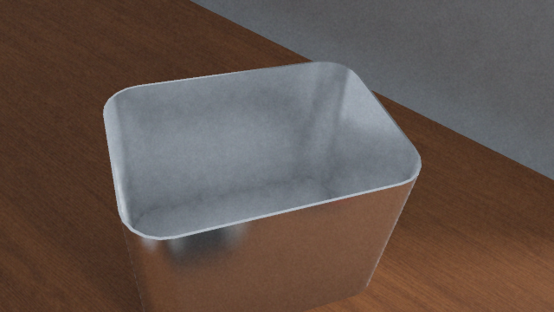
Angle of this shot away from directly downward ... 44°
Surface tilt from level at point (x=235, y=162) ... 90°
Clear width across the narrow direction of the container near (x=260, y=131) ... 0.19m
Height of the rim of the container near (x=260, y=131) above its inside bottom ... 0.20m
